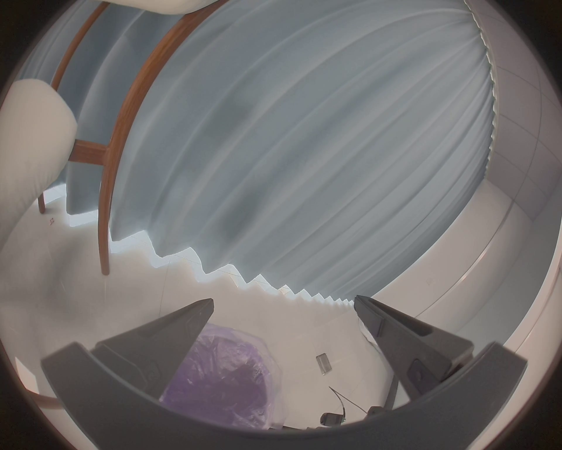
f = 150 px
| point (271,357) or point (292,260) farther away | point (292,260) |
| distance between point (258,104) and point (271,357) (millimeters) | 835 |
| farther object (point (254,292) | point (263,209)) | point (254,292) |
| farther of point (288,184) and point (258,104) | point (288,184) |
| estimated 3D distance, point (302,171) to point (254,292) (millimeters) | 633 |
| depth at point (302,171) (millimeters) | 400 |
| Euclidean distance point (288,184) to point (292,260) (millimeters) | 449 |
